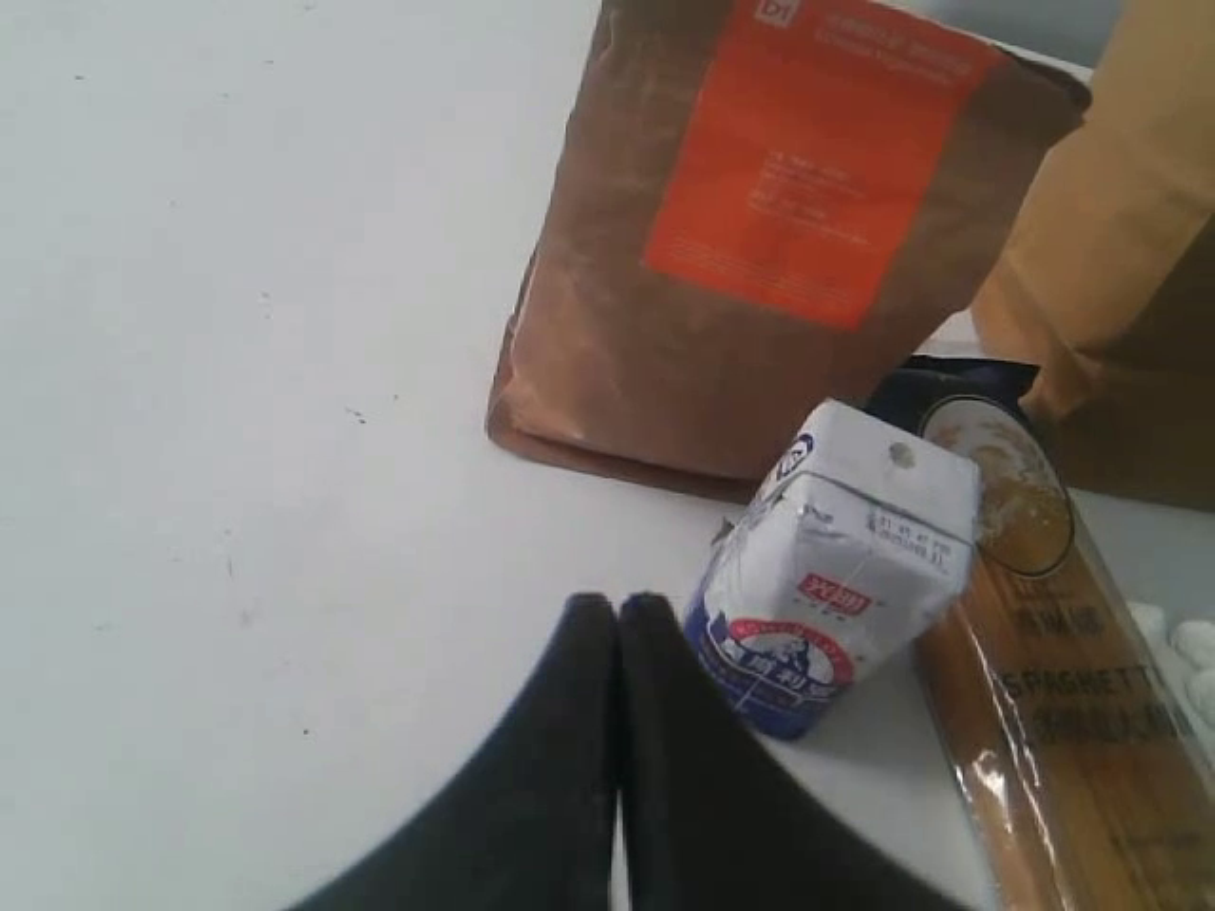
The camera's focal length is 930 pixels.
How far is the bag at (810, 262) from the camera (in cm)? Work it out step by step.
Actual span ≈ 12.0 cm
Opposite edges: (555, 187), (961, 307)
Span in the image = √((961 - 555)² + (307 - 187)²) = 423 px
Distance from the camera = focal length · actual span / span in the image = 930 · 12.0 / 423 = 26.4 cm
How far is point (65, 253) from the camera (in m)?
0.334
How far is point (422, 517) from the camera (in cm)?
30.0
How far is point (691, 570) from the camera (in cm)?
31.4
